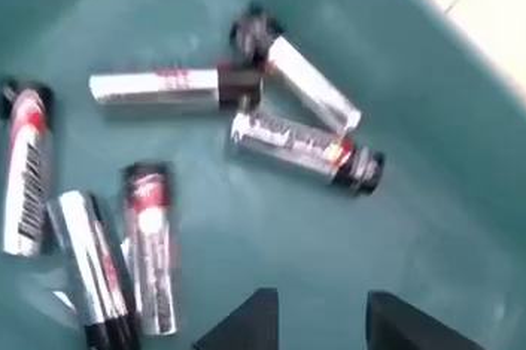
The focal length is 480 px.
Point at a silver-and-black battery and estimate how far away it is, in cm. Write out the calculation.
Position in the image: (103, 306)
Endpoints: (69, 284), (125, 270)
Size in the image = √((125 - 69)² + (284 - 270)²) = 58 px
Actual size ≈ 1.5 cm
Depth = focal length × actual size / size in the image = 480 × 1.5 / 58 = 12.4 cm
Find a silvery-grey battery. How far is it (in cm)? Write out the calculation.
Position in the image: (258, 39)
Endpoints: (238, 17), (351, 130)
Size in the image = √((351 - 238)² + (130 - 17)²) = 160 px
Actual size ≈ 4.7 cm
Depth = focal length × actual size / size in the image = 480 × 4.7 / 160 = 14.1 cm
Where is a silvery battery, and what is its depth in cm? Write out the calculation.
Position in the image: (24, 99)
Endpoints: (25, 85), (25, 255)
Size in the image = 255 - 85 = 170 px
Actual size ≈ 4.6 cm
Depth = focal length × actual size / size in the image = 480 × 4.6 / 170 = 13.0 cm
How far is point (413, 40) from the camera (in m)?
0.128
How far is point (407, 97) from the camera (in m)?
0.145
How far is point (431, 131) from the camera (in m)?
0.149
